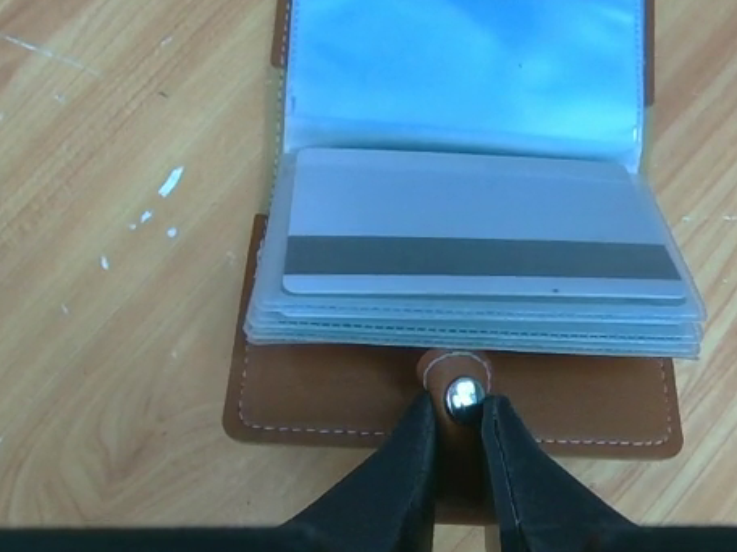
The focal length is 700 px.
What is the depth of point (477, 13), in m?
0.184
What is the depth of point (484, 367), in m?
0.144
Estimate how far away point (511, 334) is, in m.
0.141
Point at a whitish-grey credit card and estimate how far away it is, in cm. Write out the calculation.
Pixel: (414, 225)
Endpoints: (289, 221), (664, 227)
Size in the image = √((664 − 289)² + (227 − 221)²) = 375 px
Physical size ≈ 8.3 cm
Depth = focal length × physical size ÷ size in the image = 700 × 8.3 ÷ 375 = 15.5 cm
